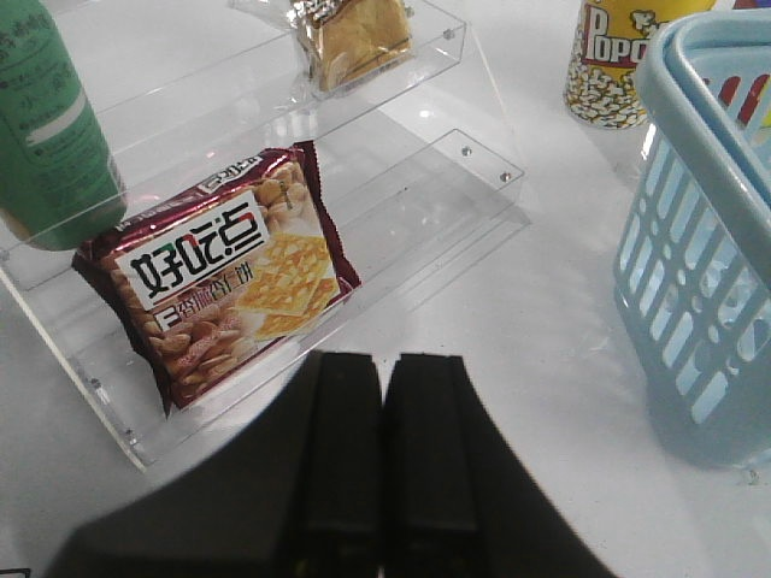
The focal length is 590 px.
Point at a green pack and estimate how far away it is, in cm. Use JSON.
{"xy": [48, 134], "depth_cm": 28.0}
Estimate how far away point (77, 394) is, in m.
0.39
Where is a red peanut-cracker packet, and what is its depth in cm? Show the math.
Position in the image: (223, 277)
Edges: (125, 331), (324, 207)
Apparent size = sqrt((324 - 125)^2 + (331 - 207)^2) = 234 px
Real size: about 13.6 cm
Distance = focal length * real size / apparent size = 590 * 13.6 / 234 = 34.3 cm
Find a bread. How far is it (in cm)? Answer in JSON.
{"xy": [355, 41], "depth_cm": 40.1}
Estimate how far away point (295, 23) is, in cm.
37.3
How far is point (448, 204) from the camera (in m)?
0.50
